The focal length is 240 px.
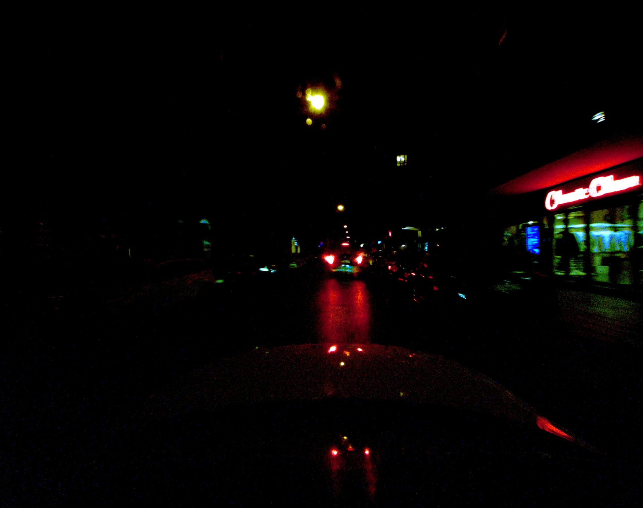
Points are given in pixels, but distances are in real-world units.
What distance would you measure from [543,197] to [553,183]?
24.7 inches

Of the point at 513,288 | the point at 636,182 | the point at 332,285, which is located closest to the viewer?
the point at 513,288

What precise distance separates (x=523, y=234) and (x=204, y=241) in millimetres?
17814

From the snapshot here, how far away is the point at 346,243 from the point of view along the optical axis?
13607 millimetres

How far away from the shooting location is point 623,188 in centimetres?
606

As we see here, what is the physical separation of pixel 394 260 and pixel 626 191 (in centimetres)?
611

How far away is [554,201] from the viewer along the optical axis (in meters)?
8.09

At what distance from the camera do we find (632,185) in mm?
5894

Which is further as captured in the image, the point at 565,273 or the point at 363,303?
the point at 565,273

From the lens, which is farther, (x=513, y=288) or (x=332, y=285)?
(x=332, y=285)

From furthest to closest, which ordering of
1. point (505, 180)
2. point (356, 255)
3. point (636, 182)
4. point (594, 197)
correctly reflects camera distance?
point (356, 255) → point (505, 180) → point (594, 197) → point (636, 182)

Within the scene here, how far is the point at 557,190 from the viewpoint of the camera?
799 centimetres

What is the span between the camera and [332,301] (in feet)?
23.3

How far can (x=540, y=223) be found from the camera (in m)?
8.92

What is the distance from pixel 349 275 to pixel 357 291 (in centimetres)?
469

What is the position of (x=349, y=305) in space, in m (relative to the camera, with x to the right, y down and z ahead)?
(0.65, 1.46, 6.72)

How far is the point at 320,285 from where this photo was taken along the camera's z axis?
1016 cm

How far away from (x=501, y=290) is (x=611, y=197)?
596 cm

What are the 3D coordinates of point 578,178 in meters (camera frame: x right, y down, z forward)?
(7.63, -2.20, 7.28)

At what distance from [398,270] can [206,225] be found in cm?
1160

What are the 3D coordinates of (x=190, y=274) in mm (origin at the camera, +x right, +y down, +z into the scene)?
(-4011, 648, 7132)

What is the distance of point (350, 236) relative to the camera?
1331 cm

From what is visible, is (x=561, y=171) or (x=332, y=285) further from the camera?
(x=332, y=285)
